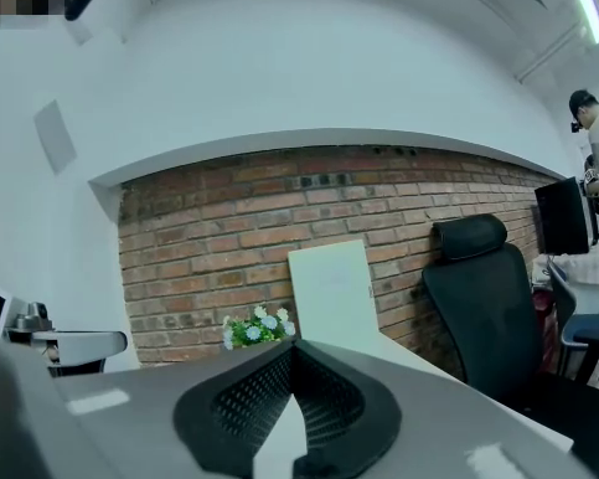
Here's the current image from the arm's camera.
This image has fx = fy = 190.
Query: What distance separates the surface at x=419, y=335 from the camera?
Result: The surface at x=419, y=335 has a depth from the camera of 59.6cm.
Query: Who's farther from the camera here, the surface at x=346, y=197 or the surface at x=313, y=293?
Result: Of the surface at x=346, y=197 and the surface at x=313, y=293, the one farther from the camera is the surface at x=346, y=197.
Query: Along the viewing direction, how far away is the surface at x=207, y=298?
Result: The range from the camera to the surface at x=207, y=298 is 54.1cm.
